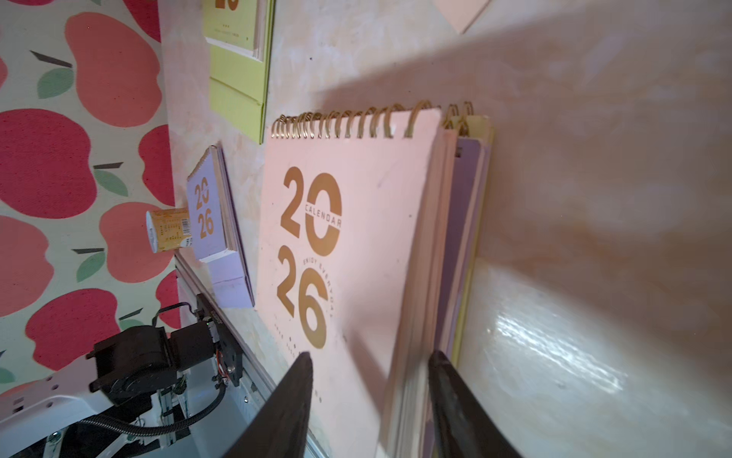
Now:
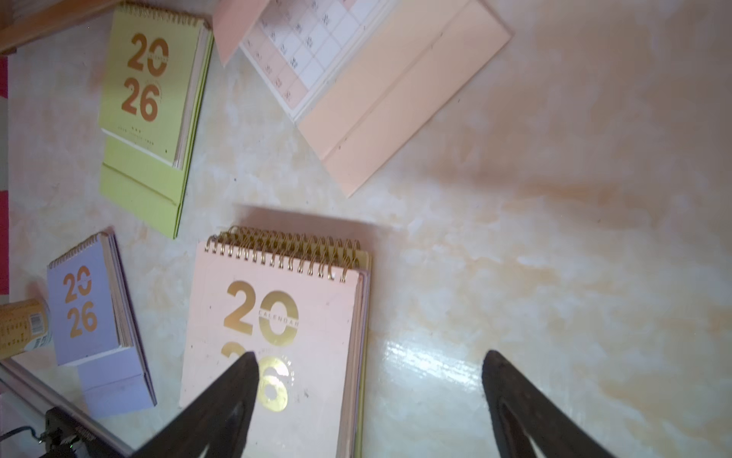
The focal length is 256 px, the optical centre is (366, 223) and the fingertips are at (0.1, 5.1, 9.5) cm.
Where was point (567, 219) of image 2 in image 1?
out of view
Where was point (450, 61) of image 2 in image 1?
out of view
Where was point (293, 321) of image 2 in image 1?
[336, 218]
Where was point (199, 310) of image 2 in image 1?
[266, 208]
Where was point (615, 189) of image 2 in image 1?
out of view
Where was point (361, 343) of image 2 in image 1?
[452, 265]
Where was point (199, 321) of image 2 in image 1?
[265, 220]
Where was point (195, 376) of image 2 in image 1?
[262, 278]
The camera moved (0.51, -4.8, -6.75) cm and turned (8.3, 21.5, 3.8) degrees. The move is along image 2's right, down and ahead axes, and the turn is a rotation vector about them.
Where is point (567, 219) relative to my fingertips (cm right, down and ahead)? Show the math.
Same point in image 1: out of view, so can't triangulate
Estimated depth ≈ 16.1 cm
Right of the camera = (x − centre x) × depth ÷ focal length = (567 − 366) × 16.1 ÷ 256 = 12.6 cm
Down from the camera = (y − centre y) × depth ÷ focal length = (219 − 223) × 16.1 ÷ 256 = -0.3 cm
Offset = (right, down, depth) − fingertips = (12.6, -0.3, 16.1) − (0.1, 5.1, 9.5) = (12.5, -5.4, 6.6) cm
Between the fingers? no
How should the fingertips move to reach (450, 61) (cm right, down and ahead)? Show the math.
Same point in image 1: out of view, so can't triangulate
Estimated depth ≈ 18.0 cm
Right of the camera ≈ 5.9 cm
Down from the camera ≈ -10.6 cm
Offset = (right, down, depth) − fingertips = (5.9, -10.6, 18.0) − (0.1, 5.1, 9.5) = (5.8, -15.7, 8.5) cm
Between the fingers? no
